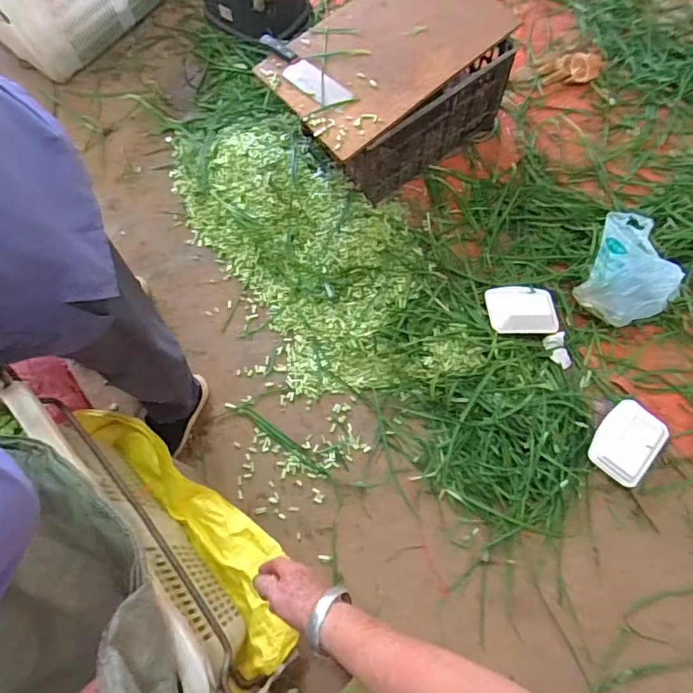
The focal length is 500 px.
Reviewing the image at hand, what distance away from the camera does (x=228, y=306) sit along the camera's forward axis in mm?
1287

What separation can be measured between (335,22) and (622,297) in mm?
948

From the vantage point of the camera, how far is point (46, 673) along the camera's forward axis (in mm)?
451

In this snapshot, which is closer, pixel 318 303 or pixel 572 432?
pixel 572 432

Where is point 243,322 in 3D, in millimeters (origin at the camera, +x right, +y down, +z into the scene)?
(-259, -60, 1269)

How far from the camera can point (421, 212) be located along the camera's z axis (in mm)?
1316

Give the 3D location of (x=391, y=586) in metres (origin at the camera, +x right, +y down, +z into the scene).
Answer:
(0.096, 0.505, 1.063)

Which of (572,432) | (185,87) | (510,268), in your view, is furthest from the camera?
(185,87)

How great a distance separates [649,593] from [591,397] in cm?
41.3

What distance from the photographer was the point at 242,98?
143.1cm

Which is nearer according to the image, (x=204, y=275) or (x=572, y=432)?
(x=572, y=432)

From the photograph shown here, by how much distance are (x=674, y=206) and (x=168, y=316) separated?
131.7cm

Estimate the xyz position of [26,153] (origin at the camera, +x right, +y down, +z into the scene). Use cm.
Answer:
(-31.0, -18.7, 48.8)

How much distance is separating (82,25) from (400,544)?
1.597 metres

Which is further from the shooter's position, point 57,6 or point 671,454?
point 57,6

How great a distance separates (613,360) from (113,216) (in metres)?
1.309

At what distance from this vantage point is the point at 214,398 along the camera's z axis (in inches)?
48.10

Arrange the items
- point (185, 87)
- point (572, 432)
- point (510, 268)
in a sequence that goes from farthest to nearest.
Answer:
point (185, 87) > point (510, 268) > point (572, 432)

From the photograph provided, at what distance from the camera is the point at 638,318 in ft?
3.755

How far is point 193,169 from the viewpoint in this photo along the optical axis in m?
1.364

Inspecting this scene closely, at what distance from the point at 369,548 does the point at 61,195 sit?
35.34 inches

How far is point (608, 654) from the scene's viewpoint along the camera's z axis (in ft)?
3.319

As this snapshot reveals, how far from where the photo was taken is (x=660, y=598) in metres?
1.034
